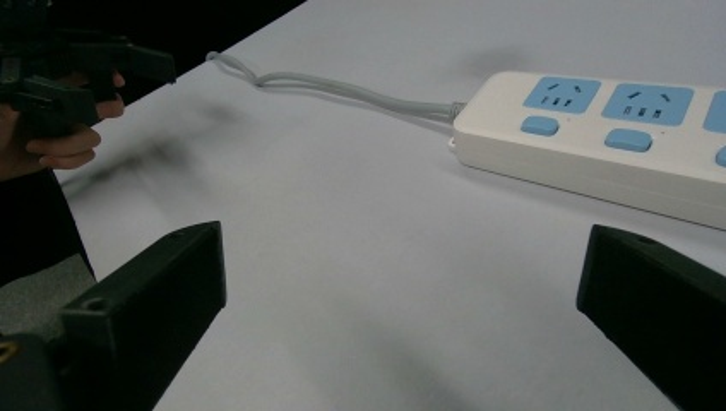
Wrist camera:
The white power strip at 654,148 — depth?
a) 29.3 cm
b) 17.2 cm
b) 17.2 cm
